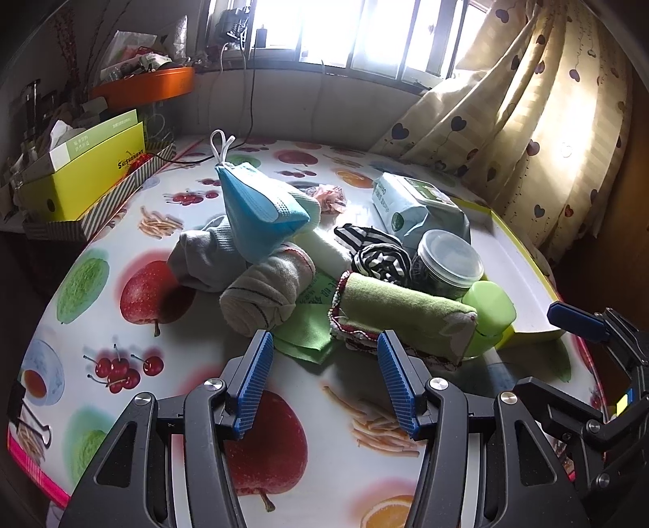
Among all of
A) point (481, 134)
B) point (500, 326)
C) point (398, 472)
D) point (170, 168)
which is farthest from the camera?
point (481, 134)

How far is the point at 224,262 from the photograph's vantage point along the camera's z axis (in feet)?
0.65

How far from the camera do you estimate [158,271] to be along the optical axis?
0.22 meters

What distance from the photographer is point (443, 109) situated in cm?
48.5

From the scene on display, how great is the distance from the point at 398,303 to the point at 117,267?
284 mm

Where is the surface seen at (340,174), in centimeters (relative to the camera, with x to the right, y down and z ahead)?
(3.4, -18.6, 44.8)

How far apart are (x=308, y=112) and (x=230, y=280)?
1.889 feet

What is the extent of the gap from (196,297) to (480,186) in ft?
2.73

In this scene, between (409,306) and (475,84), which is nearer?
(409,306)

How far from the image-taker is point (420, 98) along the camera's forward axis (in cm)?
51.5

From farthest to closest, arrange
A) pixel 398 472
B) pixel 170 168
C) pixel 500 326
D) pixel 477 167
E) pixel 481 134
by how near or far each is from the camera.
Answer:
pixel 477 167 → pixel 481 134 → pixel 170 168 → pixel 500 326 → pixel 398 472

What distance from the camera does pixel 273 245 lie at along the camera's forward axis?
17.3cm

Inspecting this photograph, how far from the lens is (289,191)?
209 mm

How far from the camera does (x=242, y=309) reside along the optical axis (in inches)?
6.44

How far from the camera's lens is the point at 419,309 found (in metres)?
0.17

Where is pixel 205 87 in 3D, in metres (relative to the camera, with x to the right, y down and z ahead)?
(-0.322, -0.508, 0.489)

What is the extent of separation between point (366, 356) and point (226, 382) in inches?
5.32

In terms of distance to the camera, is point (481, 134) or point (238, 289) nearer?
point (238, 289)

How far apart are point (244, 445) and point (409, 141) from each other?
0.70 m

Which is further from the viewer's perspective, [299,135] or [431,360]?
[299,135]

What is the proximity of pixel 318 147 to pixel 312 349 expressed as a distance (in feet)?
1.74

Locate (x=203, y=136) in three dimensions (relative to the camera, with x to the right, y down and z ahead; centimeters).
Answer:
(-32.9, -37.7, 55.7)

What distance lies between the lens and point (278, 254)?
7.49 inches
